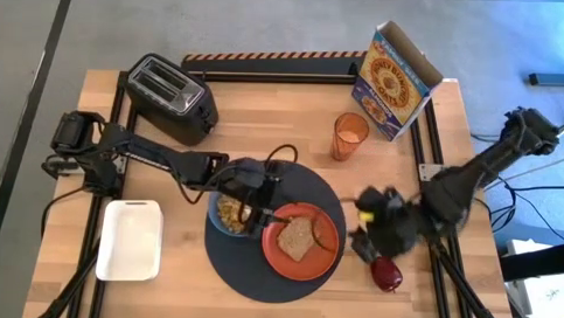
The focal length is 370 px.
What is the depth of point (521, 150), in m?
0.643
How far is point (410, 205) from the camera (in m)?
0.681
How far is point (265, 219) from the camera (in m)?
0.824
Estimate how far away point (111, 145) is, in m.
0.670
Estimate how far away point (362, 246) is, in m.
0.741
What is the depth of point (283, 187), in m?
0.844
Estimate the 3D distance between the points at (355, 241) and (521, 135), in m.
0.356
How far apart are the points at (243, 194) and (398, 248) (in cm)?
32.7
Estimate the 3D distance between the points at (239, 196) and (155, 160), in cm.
19.8
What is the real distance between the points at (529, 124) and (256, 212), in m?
0.569
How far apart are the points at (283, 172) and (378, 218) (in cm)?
22.6
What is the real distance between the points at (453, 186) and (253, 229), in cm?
40.1
